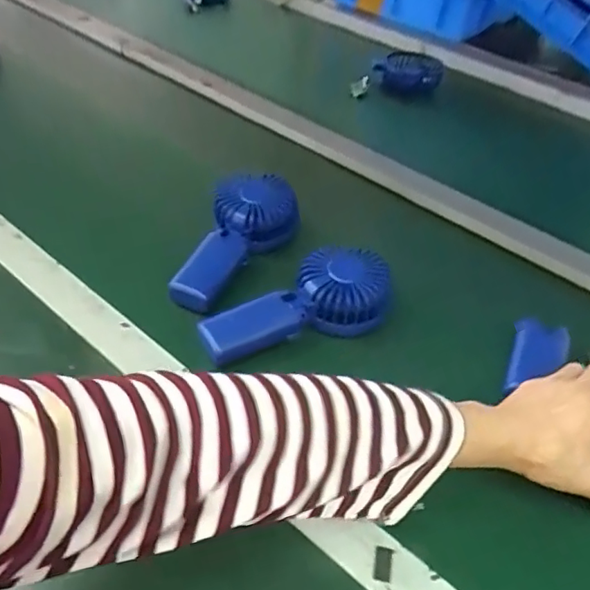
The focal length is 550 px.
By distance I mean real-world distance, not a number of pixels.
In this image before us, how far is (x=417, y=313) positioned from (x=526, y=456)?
0.335 m

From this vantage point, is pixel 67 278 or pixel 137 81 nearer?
pixel 67 278

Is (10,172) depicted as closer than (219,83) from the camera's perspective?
No

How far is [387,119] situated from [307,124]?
238 mm

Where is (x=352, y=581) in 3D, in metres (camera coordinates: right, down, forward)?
(0.036, 0.179, 0.328)

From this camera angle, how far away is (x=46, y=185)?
928 millimetres

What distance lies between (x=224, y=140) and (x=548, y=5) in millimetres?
500

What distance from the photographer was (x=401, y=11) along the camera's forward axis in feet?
3.394

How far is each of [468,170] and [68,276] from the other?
721mm

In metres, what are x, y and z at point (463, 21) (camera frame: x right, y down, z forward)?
(0.273, -0.444, 1.022)

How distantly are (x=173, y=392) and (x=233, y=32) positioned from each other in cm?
105.8

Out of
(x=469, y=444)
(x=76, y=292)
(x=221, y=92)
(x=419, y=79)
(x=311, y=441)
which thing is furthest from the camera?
(x=419, y=79)

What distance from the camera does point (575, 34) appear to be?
885 millimetres

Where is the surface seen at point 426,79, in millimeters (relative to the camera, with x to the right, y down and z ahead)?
(187, -305, 880)

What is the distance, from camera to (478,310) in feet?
2.150

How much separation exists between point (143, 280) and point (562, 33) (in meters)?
0.768

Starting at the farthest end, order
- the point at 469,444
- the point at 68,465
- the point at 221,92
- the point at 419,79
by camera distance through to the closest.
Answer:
the point at 419,79 > the point at 221,92 > the point at 469,444 > the point at 68,465

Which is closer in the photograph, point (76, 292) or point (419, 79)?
point (76, 292)

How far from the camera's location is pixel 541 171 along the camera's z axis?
0.989 m

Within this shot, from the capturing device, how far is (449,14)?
3.332 feet

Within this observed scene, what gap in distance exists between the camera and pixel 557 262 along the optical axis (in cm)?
60.1

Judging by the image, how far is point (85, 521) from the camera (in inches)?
8.19

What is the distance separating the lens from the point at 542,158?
973 mm
